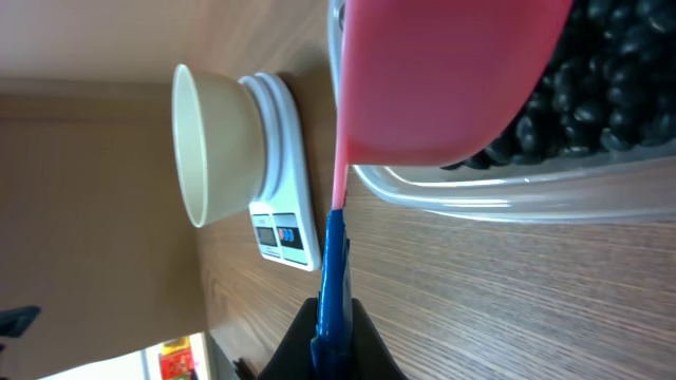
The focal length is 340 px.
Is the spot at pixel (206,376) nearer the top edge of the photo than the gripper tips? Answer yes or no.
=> No.
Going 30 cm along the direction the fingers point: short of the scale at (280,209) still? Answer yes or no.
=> No.
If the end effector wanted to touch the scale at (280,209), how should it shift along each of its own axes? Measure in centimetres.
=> Left by 6.0 cm, down by 10.2 cm, forward by 25.4 cm.
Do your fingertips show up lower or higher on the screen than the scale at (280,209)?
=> Lower.
